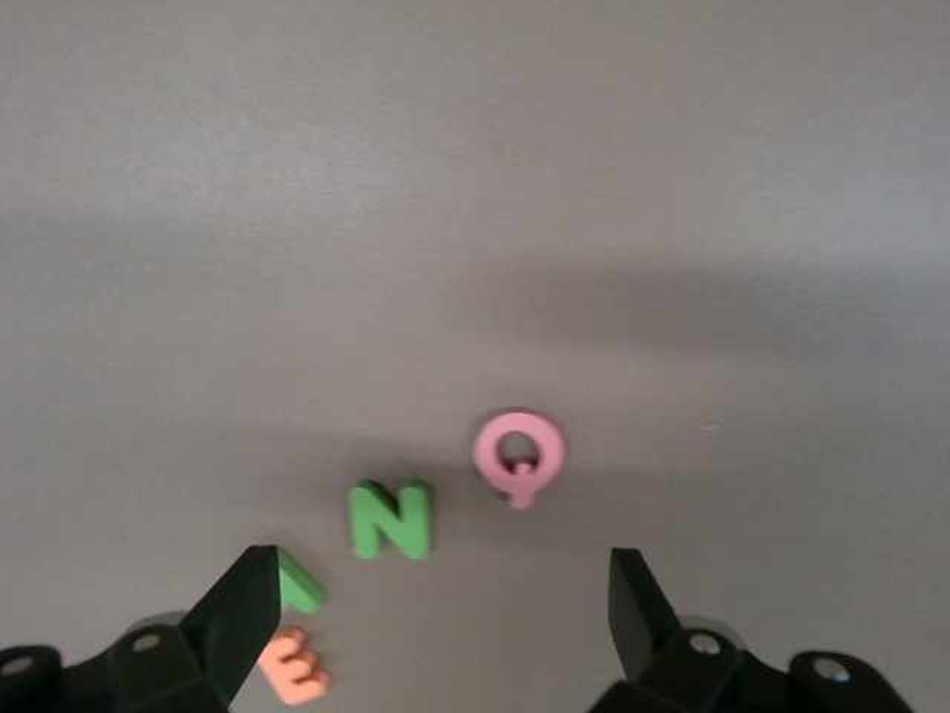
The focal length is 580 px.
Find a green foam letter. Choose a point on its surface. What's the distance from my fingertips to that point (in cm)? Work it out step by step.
Where the fingertips would meet: at (443, 580), depth ≈ 16.4 cm
Green foam letter: at (377, 516), depth ≈ 23.2 cm
Ahead = object depth − fingertip depth = 23.2 − 16.4 = 6.8 cm
Right of the fingertips ≈ -3.1 cm
Down from the fingertips ≈ 0.0 cm
Straight-line distance = √(ahead² + right² + down²) = √(6.8² + (-3.1)² + 0.0²) = 7.5 cm
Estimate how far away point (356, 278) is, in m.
0.22
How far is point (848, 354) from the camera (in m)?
0.21
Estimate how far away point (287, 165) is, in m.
0.21
